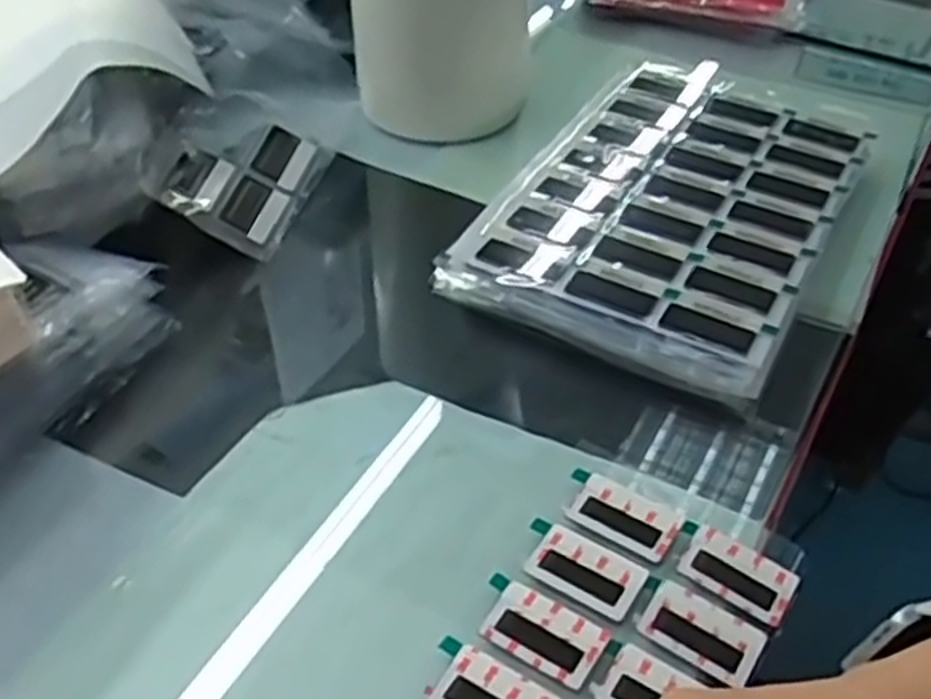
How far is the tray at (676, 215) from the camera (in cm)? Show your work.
Endpoints: (435, 259), (758, 402)
Actual size ~ 24.5 cm
Apparent size = sqrt((758 - 435)**2 + (402 - 259)**2) = 353 px
Focal length ~ 940 px
Distance = focal length * actual size / apparent size = 940 * 24.5 / 353 = 65.2 cm
